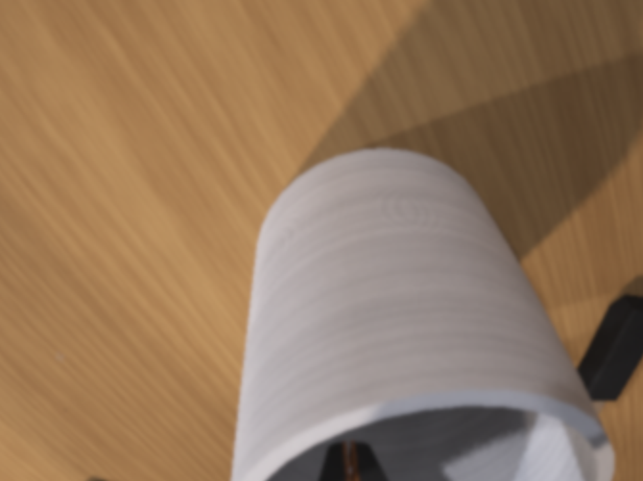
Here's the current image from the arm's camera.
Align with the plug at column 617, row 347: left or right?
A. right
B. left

A. right

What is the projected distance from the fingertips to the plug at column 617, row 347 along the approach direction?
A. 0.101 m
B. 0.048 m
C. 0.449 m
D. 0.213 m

B. 0.048 m

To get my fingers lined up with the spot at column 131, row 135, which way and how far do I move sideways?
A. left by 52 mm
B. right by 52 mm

A. left by 52 mm

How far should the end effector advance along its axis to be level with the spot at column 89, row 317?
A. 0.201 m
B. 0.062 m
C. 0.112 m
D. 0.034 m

B. 0.062 m

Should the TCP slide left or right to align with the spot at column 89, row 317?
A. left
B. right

A. left

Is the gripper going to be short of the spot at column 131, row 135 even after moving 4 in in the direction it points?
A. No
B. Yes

A. No

